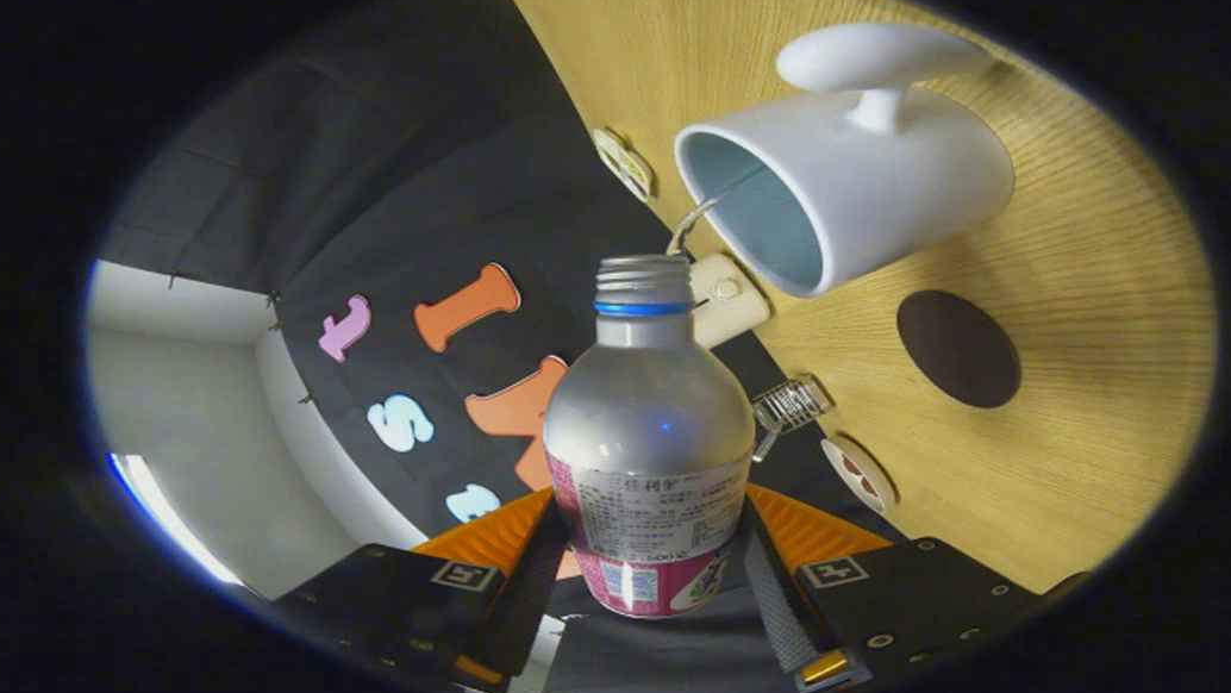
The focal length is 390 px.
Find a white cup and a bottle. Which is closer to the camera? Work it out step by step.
White cup: at (858, 169), depth ≈ 7.4 cm
Bottle: at (647, 417), depth ≈ 9.5 cm
Compare the depths: 7.4 < 9.5
Closer: white cup
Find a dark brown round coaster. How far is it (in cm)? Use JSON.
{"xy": [954, 339], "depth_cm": 15.8}
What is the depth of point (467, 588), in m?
0.066
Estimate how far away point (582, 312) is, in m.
0.745
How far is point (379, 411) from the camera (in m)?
0.781
